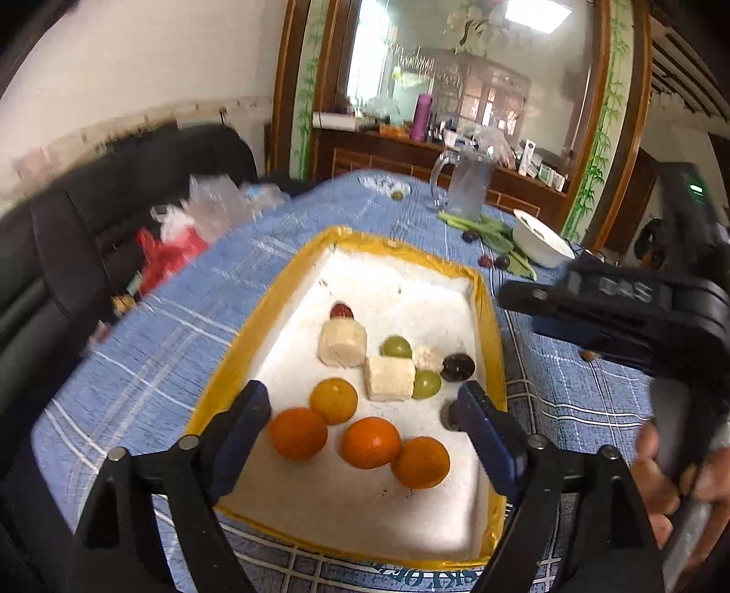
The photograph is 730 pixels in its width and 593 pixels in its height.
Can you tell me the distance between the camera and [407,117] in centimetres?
116.3

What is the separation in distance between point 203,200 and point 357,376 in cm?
62.1

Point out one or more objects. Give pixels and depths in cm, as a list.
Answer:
- yellow-rimmed tray [274, 315]: 22.2 cm

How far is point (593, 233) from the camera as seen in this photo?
1.01 metres

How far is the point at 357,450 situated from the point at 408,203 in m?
0.52

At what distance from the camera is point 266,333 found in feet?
0.69

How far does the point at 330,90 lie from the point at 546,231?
46.45 inches

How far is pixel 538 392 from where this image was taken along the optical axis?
0.22 metres

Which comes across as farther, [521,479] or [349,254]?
[349,254]

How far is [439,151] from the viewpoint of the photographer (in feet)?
3.30

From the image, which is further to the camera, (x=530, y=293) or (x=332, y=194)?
(x=332, y=194)

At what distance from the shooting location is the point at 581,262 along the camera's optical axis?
0.290 feet

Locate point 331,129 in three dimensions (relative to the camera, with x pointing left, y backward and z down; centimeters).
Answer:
(14.7, -111.2, -82.8)

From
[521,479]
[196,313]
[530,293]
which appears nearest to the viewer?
[521,479]

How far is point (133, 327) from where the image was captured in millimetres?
198

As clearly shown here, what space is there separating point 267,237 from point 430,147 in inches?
37.86

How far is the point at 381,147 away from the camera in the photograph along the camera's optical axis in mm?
1077

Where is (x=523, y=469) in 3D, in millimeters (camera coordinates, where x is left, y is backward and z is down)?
(-47, -63, 48)
